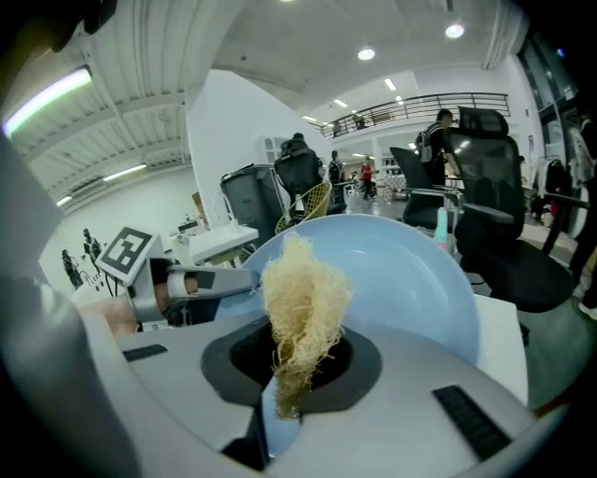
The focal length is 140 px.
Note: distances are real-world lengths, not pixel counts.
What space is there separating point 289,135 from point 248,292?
371.4 cm

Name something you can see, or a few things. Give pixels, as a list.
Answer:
- plate (421, 271)

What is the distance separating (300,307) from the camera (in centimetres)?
7.2

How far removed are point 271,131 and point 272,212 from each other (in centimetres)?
230.2

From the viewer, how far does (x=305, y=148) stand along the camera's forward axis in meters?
1.046

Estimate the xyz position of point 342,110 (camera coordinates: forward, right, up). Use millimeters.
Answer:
(4522, 1841, 5208)

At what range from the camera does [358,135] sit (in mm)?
4436

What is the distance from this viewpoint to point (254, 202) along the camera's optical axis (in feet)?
4.535

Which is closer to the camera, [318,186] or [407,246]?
[407,246]

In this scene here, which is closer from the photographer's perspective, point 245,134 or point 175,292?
point 175,292

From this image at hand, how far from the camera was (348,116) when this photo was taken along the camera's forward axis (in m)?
4.444

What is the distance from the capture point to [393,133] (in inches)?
139.47

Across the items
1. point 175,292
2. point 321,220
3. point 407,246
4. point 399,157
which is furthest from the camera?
point 399,157

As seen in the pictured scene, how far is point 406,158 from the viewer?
852mm

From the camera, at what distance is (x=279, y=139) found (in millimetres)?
2646

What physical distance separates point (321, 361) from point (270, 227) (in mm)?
1489

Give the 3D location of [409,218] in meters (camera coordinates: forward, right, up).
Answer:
(0.857, 0.807, 0.127)

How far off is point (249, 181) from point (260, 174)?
13.8 centimetres
